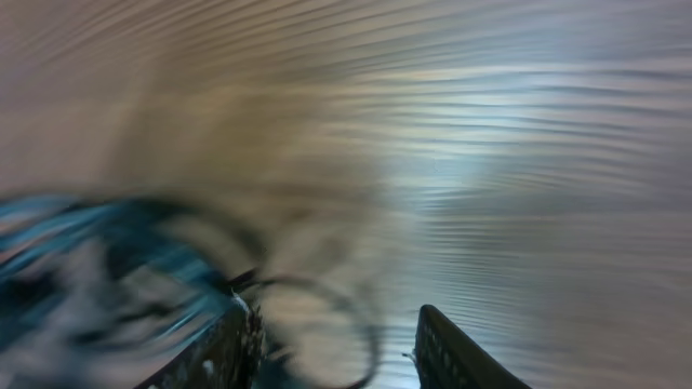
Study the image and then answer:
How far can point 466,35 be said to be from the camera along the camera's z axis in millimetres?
205

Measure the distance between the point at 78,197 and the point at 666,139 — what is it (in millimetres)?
493

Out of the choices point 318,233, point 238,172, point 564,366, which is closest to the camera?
point 564,366

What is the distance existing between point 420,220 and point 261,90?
15.4 centimetres

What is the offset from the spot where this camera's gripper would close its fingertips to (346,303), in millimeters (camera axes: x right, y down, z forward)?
(3, 46, 162)

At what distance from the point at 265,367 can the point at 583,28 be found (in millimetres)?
322

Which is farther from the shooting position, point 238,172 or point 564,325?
point 238,172

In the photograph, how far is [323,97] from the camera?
9.73 inches

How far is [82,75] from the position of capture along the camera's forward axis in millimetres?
353

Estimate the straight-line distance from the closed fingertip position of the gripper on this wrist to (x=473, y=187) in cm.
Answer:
14.7

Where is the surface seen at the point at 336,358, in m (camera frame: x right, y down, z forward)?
(-0.005, 0.126, 0.265)

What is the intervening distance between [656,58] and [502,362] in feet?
0.61

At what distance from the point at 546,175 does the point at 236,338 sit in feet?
0.62

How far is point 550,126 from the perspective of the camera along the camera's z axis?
19.3 cm

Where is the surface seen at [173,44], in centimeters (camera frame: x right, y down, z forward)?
(-14.6, -12.7, 29.9)

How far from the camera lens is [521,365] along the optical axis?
21.2 centimetres

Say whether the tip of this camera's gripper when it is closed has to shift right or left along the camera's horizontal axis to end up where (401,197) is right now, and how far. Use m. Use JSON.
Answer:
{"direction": "right", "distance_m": 0.039}

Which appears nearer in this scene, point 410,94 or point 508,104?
point 508,104

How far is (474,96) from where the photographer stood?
0.21m

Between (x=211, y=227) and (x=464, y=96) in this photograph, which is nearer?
(x=464, y=96)

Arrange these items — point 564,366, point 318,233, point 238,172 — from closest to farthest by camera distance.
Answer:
point 564,366 < point 318,233 < point 238,172

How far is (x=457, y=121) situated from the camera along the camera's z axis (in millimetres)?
213

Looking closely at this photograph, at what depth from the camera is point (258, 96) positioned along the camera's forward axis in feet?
0.88

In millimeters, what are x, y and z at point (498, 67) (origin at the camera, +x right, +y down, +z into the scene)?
(90, -72, 200)

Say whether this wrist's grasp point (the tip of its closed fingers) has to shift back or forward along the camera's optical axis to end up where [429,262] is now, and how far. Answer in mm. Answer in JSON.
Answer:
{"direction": "forward", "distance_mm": 134}

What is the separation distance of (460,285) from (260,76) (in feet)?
0.68

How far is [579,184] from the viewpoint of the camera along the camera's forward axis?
0.625 ft
